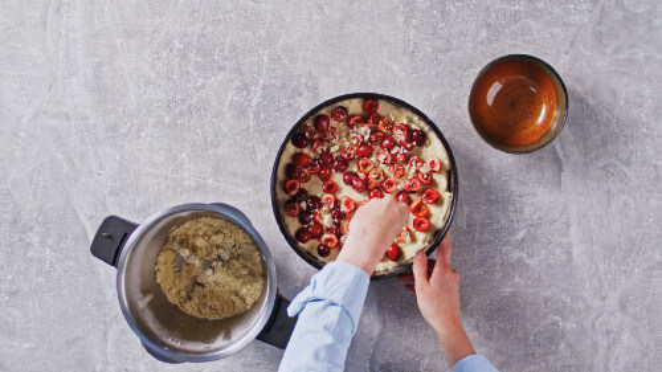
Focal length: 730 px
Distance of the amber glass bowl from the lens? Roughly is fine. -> It's roughly 117 cm from the lens.
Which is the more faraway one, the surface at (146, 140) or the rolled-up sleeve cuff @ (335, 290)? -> The surface at (146, 140).
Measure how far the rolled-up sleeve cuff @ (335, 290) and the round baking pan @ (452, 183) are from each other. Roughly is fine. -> Estimated: 26 cm.
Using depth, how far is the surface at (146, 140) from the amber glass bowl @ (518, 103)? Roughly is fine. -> Close to 61 cm.
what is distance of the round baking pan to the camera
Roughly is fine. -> Depth: 111 cm.
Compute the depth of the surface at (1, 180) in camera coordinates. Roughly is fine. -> About 123 cm.
